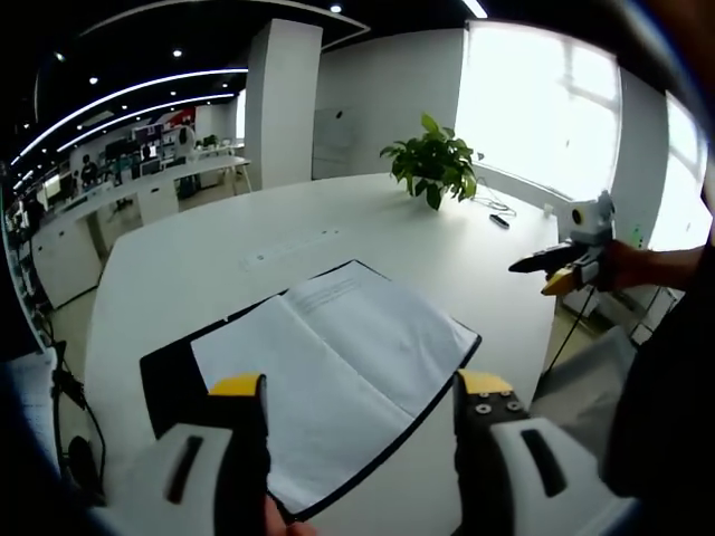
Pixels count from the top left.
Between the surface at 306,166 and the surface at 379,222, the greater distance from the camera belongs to the surface at 306,166.
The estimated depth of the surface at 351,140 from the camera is 2.91 m.
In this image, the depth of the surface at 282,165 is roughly 2.60 m.
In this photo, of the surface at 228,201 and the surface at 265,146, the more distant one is the surface at 265,146.
